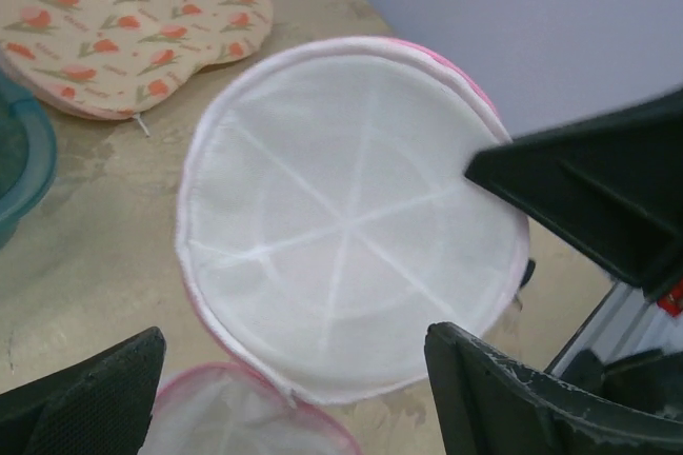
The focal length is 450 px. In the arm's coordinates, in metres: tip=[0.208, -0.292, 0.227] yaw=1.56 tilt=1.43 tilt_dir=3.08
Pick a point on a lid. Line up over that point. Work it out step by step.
Lid: at (345, 244)
Going straight down, the gripper lands at: (201, 452)
Offset right in the image ≈ 0.030 m
Offset up in the image ≈ 0.063 m
Image right, in the arm's axes = (cos(yaw), sin(yaw)) = (cos(1.56), sin(1.56)) = (0.011, 1.000)
Image up, in the arm's axes = (-sin(yaw), cos(yaw)) = (-1.000, 0.011)
Move = offset right * image right + offset up * image up = 0.030 * (0.011, 1.000) + 0.063 * (-1.000, 0.011) = (-0.063, 0.031) m
Target = tip + move = (0.208, -0.292) + (-0.063, 0.031) = (0.145, -0.261) m
Distance to move = sqrt((-0.063)^2 + 0.031^2) = 0.070 m
Already lined up (within 0.02 m)? 0.070 >= 0.02, so no
